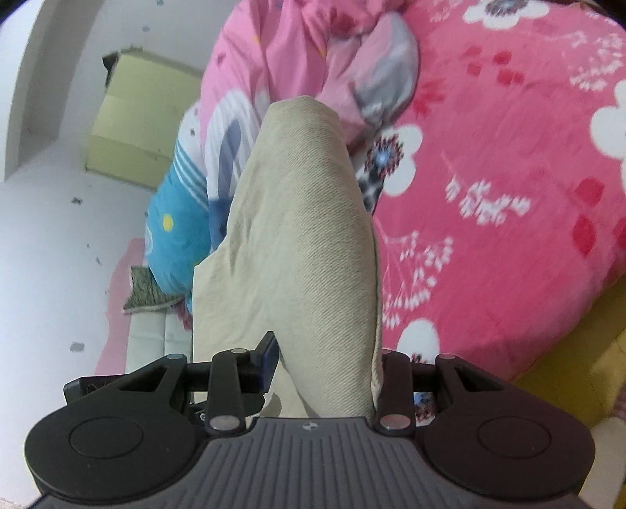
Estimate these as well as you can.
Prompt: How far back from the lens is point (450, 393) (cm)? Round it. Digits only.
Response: 7

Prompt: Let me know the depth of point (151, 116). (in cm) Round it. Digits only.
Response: 176

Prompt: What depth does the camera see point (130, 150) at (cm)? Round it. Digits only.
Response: 188

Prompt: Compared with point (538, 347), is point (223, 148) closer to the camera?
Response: No

